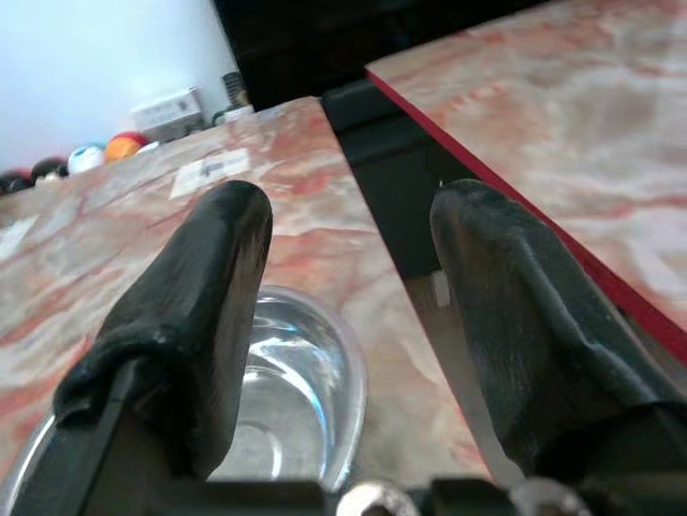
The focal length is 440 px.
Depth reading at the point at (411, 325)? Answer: 23.5 centimetres
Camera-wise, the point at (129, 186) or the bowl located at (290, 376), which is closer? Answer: the bowl located at (290, 376)
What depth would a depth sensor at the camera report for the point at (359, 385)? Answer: 18.4 centimetres
